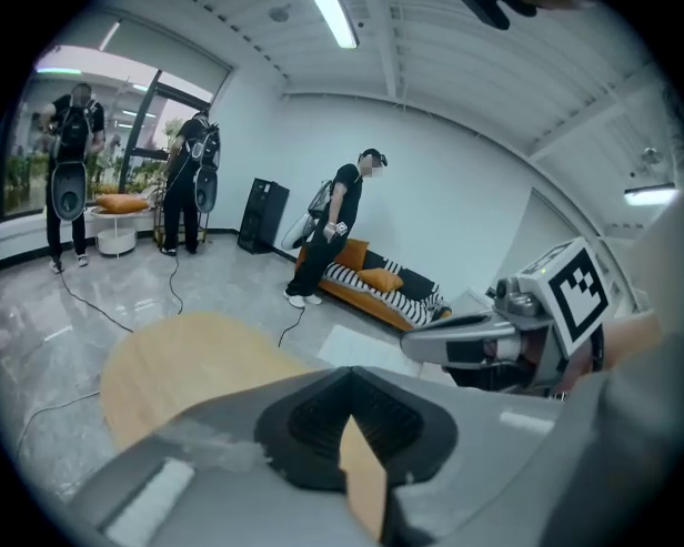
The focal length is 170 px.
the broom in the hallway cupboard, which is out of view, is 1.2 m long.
Q: Nearer to camera: the point at column 270, row 223, or the orange sofa at pixel column 374, row 307? Format: JSON
A: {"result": "orange sofa at pixel column 374, row 307"}
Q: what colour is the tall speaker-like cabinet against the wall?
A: the tall cabinet is black.
Q: Guess how far the point at column 314, row 335 is from the lens. Report lengths in meters. Roughly is fine. Format: JSON
A: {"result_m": 1.2}
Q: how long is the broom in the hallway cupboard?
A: 1.2 m long
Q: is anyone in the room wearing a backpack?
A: yes, the people standing in the room have packs on their backs.
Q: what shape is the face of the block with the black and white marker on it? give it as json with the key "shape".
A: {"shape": "square"}
Q: Where along the depth axis is the person at pixel column 344, row 229, counting from the camera? Report lengths in meters. Roughly is fine. Format: JSON
A: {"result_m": 1.4}
